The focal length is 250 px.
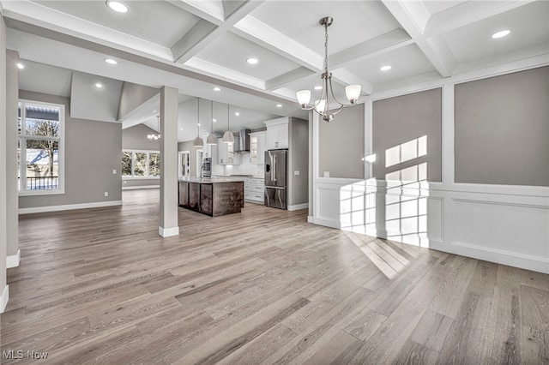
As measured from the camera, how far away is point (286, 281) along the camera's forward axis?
8.50ft

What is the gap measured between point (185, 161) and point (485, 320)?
1321cm

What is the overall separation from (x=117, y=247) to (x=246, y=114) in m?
5.48

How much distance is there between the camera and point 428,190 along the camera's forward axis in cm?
368

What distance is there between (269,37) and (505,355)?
3254 millimetres

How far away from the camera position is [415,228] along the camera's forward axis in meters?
3.83

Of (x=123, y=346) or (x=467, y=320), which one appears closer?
(x=123, y=346)

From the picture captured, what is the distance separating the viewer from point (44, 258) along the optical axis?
3.19 m

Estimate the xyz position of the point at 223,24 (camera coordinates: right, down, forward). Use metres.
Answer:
(-0.48, -1.48, 2.31)

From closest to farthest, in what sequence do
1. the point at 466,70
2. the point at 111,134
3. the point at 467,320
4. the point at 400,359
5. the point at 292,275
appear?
the point at 400,359 → the point at 467,320 → the point at 292,275 → the point at 466,70 → the point at 111,134

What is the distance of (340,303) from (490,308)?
125cm

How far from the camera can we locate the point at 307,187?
24.7 feet

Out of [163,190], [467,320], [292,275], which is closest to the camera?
[467,320]

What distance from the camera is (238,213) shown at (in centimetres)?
638

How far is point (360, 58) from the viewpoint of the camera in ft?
9.74

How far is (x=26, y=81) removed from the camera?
582cm

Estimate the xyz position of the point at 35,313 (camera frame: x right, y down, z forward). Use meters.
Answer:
(-1.94, 1.06, 2.01)

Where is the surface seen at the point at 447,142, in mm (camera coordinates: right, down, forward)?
(2430, -561, 3475)

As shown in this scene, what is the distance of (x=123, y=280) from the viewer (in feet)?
8.52

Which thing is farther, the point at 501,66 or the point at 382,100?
the point at 382,100

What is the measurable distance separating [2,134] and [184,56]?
1.84 metres

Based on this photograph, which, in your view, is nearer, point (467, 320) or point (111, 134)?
point (467, 320)

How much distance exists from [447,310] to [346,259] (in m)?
1.27
